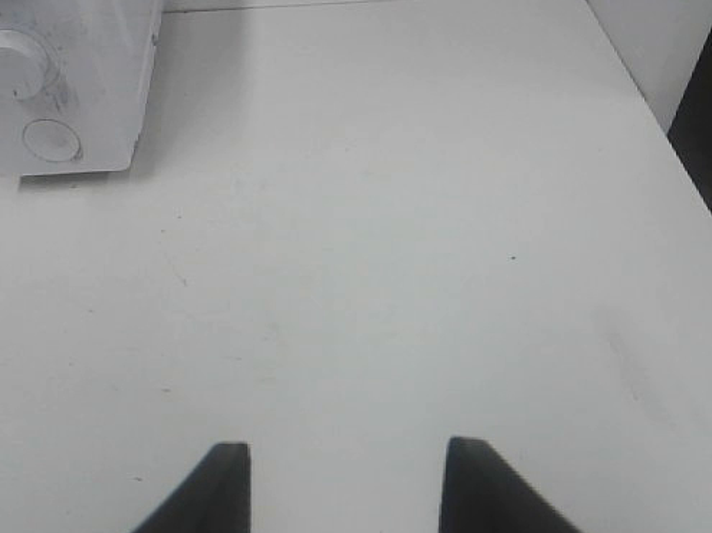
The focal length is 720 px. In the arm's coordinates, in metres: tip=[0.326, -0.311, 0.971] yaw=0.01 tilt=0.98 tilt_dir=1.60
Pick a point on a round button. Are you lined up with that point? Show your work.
Round button: pixel (49, 140)
Spot straight below the gripper: below the image
Error right in the image ≈ -0.197 m
Error up in the image ≈ 0.333 m
Image right, in the arm's axes = (cos(yaw), sin(yaw)) = (cos(0.01), sin(0.01)) = (1.000, 0.010)
Image up, in the arm's axes = (-sin(yaw), cos(yaw)) = (-0.010, 1.000)
Move = error right * image right + error up * image up = -0.197 * (1.000, 0.010) + 0.333 * (-0.010, 1.000) = (-0.200, 0.331) m
Goal = tip + move = (0.326, -0.311) + (-0.200, 0.331) = (0.126, 0.020) m
Distance to move = sqrt((-0.200)^2 + 0.331^2) = 0.387 m
Lined up (within 0.02 m)? 0.387 >= 0.02, so no
